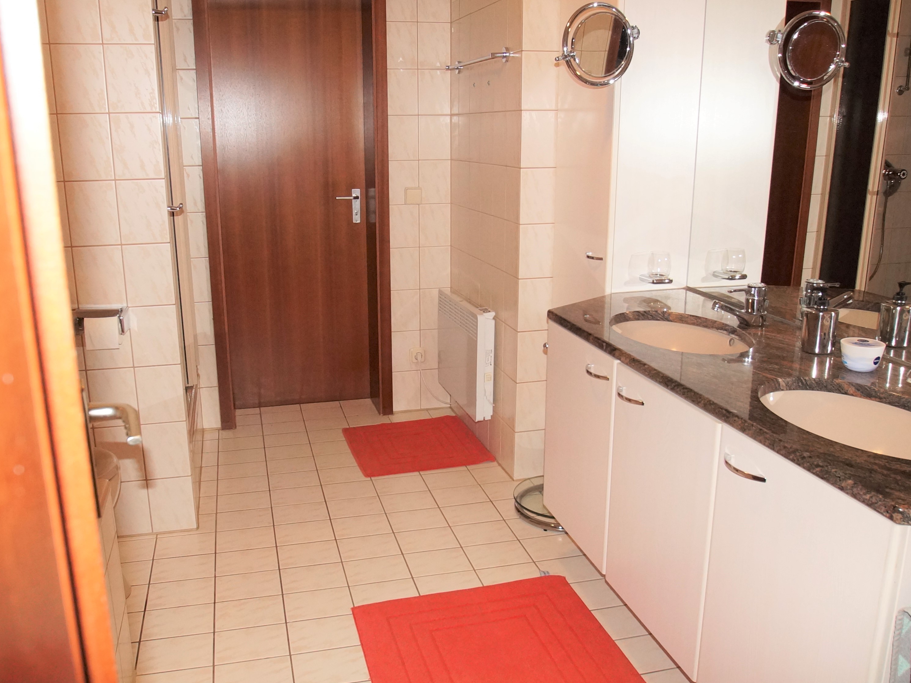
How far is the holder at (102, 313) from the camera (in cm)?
237.9
